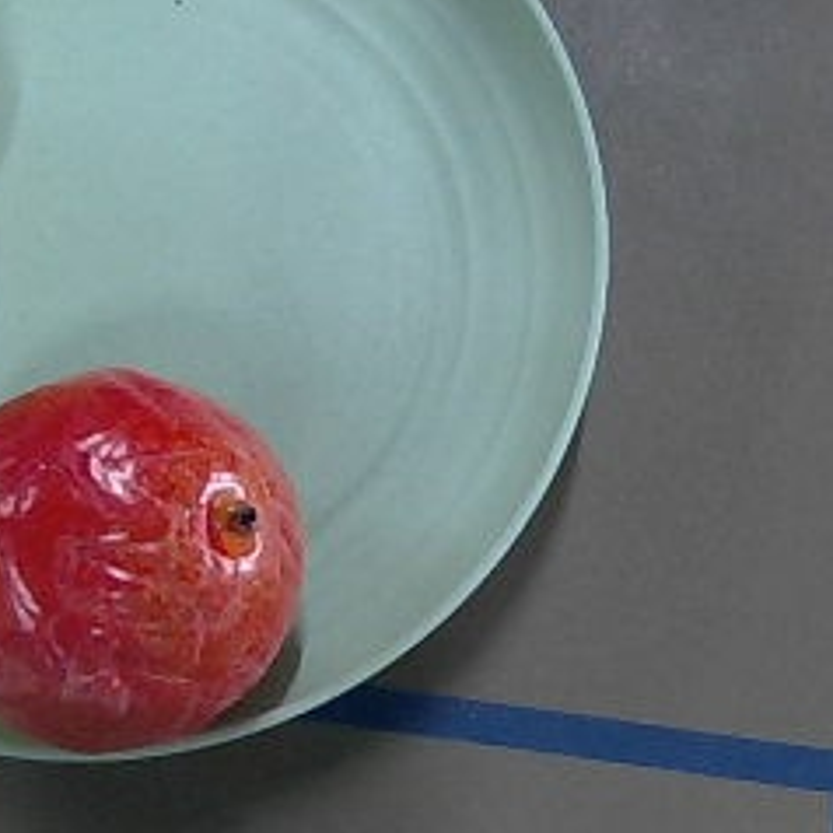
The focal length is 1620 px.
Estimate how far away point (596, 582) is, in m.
0.39
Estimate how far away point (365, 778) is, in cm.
38.5
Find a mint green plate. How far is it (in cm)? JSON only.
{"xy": [292, 162], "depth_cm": 39.3}
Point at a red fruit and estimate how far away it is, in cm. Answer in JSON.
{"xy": [99, 547], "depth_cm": 31.1}
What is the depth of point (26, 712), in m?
0.32
